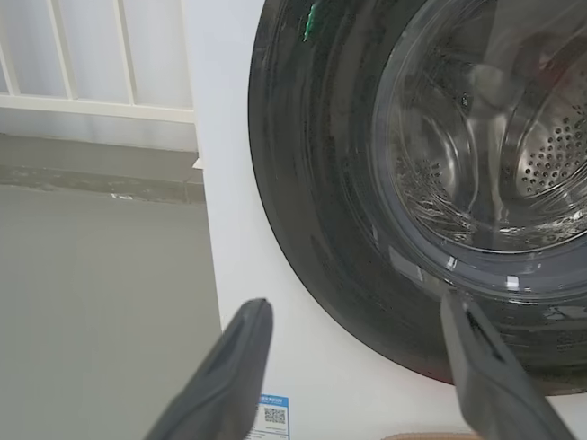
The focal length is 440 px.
[INFO] the surface at (377, 330) camera range: 39.6 cm
[INFO] distance the surface at (146, 347) to the steel drum at (568, 139): 70.2 cm
[INFO] more distant of the surface at (3, 257) / the surface at (119, 354): The surface at (3, 257)
[INFO] the steel drum at (568, 139) distance from lens: 34.6 cm
[INFO] the surface at (146, 347) depth (from camera): 77.8 cm
[INFO] camera depth of the surface at (140, 345): 78.8 cm
[INFO] the surface at (140, 345)–the surface at (177, 103) distance: 67.8 cm
[INFO] range delta the surface at (177, 103) minus the surface at (268, 110): 89.8 cm
